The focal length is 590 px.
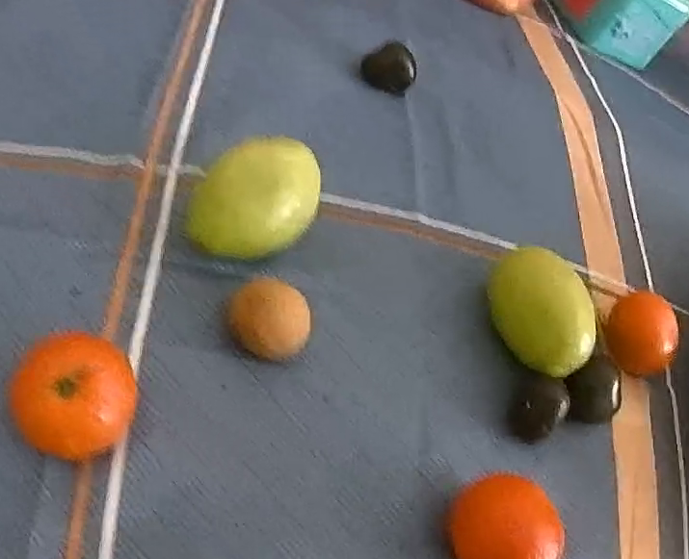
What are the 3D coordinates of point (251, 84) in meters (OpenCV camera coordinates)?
(-0.039, -0.093, 0.265)

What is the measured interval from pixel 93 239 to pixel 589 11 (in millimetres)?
394

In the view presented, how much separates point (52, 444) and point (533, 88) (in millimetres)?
302

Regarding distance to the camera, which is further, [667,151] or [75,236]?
[667,151]

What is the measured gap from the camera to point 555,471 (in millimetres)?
202

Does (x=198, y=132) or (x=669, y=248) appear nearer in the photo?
(x=198, y=132)

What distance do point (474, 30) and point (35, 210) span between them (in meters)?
0.27

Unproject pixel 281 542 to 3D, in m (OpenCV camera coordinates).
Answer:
(-0.018, 0.079, 0.165)

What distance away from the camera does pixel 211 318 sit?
0.20 meters

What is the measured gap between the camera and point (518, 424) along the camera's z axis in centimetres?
20.3

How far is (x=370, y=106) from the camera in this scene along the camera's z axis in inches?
10.80

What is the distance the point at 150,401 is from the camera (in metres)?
0.18

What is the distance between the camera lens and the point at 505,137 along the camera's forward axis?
11.31 inches

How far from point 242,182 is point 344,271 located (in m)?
0.05

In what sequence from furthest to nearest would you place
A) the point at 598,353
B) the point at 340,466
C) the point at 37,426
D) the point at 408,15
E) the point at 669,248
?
the point at 408,15 → the point at 669,248 → the point at 598,353 → the point at 340,466 → the point at 37,426

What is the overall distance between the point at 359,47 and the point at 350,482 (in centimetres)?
22.2

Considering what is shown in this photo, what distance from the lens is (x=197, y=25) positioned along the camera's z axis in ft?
0.92

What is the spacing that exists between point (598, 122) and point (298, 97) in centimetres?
17.9

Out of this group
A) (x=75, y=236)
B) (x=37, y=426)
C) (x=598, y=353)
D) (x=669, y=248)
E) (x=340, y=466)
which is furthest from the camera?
(x=669, y=248)

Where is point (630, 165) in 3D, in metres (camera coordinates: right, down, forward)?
(0.164, -0.073, 0.309)

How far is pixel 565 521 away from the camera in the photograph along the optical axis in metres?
0.19

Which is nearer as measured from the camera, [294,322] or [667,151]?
[294,322]

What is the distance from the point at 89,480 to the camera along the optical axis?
0.16 metres
